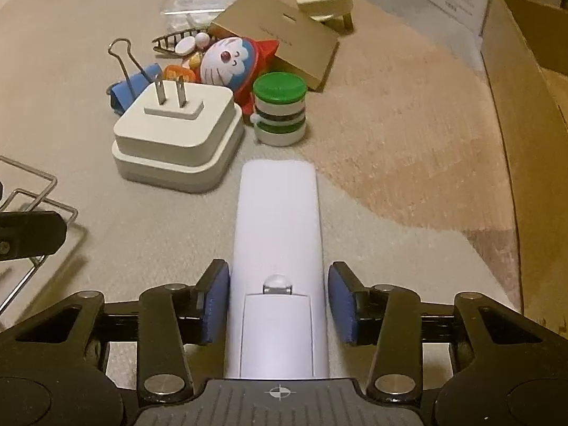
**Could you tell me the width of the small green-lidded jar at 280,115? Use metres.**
about 0.028 m

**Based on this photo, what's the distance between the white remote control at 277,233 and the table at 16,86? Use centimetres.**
about 27.9 cm

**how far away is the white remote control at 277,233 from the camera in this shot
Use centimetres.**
about 14.7 cm

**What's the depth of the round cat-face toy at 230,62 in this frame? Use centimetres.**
about 22.1 cm

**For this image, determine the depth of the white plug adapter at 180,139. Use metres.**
about 0.186 m

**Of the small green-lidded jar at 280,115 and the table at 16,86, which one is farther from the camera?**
the table

